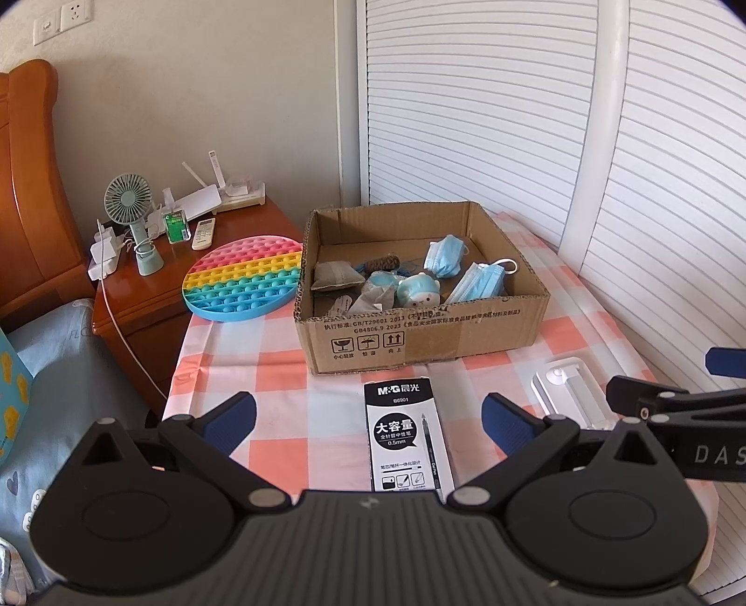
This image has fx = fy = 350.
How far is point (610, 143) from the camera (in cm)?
36.6
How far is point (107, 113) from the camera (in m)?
0.583
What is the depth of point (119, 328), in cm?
53.2
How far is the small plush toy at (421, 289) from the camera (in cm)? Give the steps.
True size ≈ 4.7 cm
Endpoints: (396, 291), (439, 288)
Size in the image = √((439 − 396)² + (291 − 288)²) = 43 px
Distance from the camera = focal length × true size / size in the image = 350 × 4.7 / 43 = 38.3 cm
